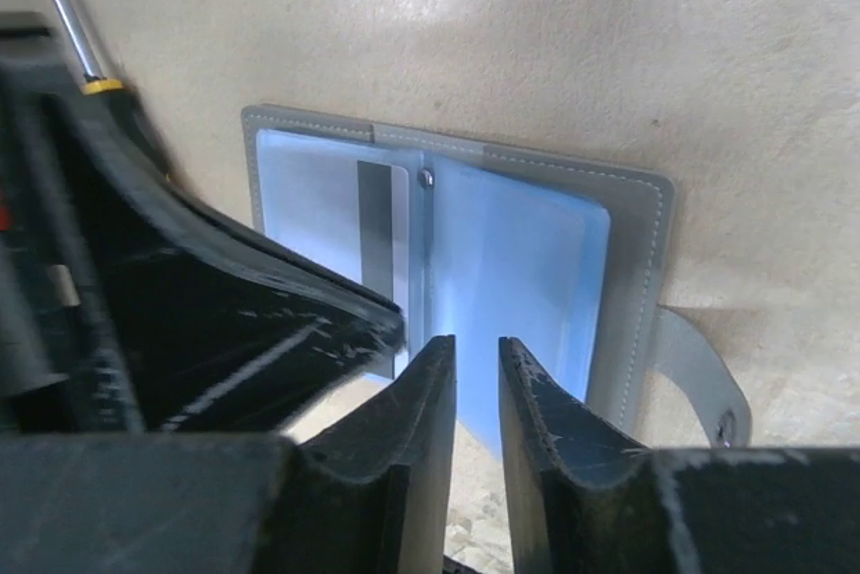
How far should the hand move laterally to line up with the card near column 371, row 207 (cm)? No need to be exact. left by 4 cm
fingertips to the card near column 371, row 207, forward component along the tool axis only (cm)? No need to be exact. 7 cm
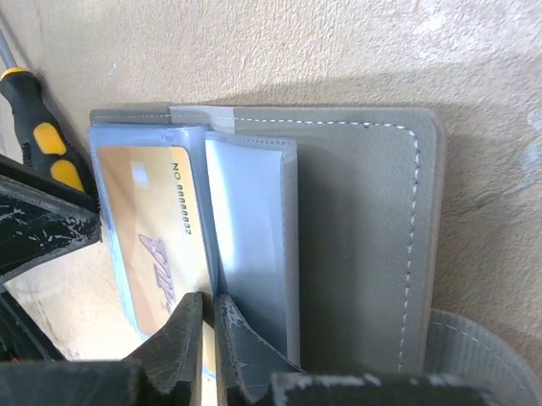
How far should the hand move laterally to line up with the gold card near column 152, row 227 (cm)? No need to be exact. left by 2 cm
